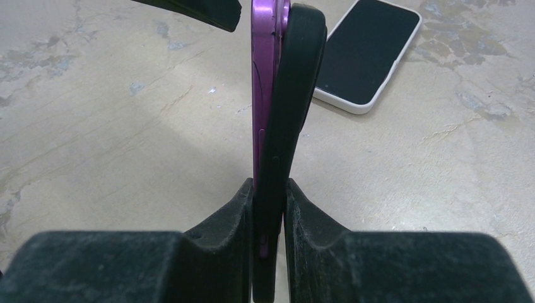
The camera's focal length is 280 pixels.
Q: In which lateral direction, left or right, does the black case seen at [301, 95] sit relative to the gripper?
[A] right
[B] left
A: [A] right
Q: Measure the gap from the fingertips to the purple phone seen at [265, 95].
[A] 6.9 cm
[B] 10.6 cm
[C] 16.2 cm
[D] 4.5 cm
A: [A] 6.9 cm
